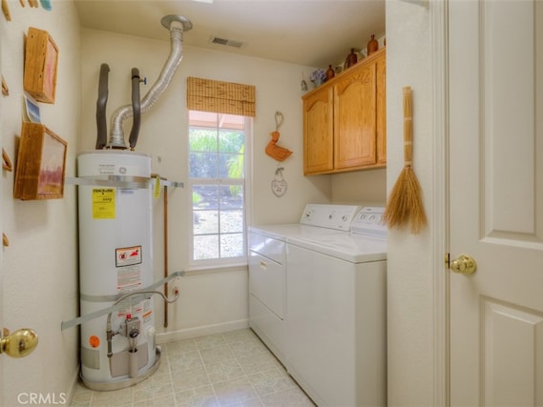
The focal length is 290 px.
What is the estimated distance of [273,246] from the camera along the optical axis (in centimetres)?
219

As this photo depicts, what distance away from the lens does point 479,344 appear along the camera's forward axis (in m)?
1.06

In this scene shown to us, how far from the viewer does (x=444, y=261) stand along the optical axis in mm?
1159

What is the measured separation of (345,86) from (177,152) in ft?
4.87

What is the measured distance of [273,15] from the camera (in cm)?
207

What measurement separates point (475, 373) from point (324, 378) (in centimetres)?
77

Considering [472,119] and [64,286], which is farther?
[64,286]

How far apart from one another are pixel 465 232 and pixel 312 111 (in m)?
1.96

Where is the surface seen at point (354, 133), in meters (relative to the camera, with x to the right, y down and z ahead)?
(0.64, -0.54, 2.25)

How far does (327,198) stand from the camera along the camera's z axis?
120 inches

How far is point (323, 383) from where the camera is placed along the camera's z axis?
1.61m

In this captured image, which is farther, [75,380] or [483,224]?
[75,380]

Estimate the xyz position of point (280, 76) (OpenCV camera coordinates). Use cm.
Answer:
(8, -124, 281)

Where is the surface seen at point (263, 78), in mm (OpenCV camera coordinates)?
(-77, -1192, 2743)

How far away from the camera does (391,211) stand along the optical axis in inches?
52.0

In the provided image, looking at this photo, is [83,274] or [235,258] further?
[235,258]

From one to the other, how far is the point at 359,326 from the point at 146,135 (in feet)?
6.88

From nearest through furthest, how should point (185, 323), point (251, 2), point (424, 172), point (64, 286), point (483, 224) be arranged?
point (483, 224) → point (424, 172) → point (64, 286) → point (251, 2) → point (185, 323)

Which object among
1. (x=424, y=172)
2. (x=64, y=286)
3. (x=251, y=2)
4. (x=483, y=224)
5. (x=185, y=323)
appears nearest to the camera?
(x=483, y=224)

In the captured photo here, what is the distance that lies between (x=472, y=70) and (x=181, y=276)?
2.33 m

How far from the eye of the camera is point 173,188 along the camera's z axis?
8.01 ft

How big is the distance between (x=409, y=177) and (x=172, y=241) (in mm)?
1917

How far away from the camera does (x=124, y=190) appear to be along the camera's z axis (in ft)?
6.04
